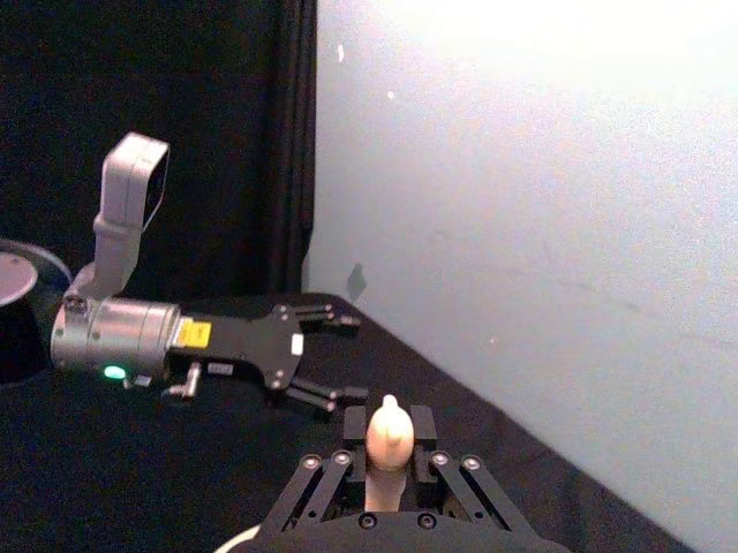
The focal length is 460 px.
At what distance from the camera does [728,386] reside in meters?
0.350

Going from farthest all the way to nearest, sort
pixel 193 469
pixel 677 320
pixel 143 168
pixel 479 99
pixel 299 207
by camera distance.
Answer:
pixel 299 207
pixel 479 99
pixel 193 469
pixel 677 320
pixel 143 168

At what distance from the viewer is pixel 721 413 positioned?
355mm

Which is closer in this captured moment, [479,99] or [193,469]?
[193,469]

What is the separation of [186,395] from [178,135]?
68.1cm

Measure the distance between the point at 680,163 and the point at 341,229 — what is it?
1.946ft

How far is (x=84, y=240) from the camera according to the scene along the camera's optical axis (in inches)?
32.31

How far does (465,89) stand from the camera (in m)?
0.573

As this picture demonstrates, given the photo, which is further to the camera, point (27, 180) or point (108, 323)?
point (27, 180)

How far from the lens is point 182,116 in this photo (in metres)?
0.842

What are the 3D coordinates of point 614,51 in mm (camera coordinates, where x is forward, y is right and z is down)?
(410, 226, -206)

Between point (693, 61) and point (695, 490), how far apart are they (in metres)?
0.349

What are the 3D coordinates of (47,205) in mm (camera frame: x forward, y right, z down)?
(778, -551, -123)

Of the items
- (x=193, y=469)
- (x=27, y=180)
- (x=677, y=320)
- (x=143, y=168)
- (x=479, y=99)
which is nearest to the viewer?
(x=143, y=168)

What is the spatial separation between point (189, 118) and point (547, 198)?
677 millimetres

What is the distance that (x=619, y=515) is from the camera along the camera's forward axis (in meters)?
0.393

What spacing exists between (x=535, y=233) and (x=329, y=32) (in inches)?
24.52

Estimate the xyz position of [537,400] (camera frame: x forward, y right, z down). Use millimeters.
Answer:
(505, 191, 138)

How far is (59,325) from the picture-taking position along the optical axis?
30.6cm

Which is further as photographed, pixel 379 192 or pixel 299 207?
pixel 299 207

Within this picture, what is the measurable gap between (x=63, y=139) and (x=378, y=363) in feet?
2.131

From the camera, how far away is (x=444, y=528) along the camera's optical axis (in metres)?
0.096

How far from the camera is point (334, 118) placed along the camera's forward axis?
871mm
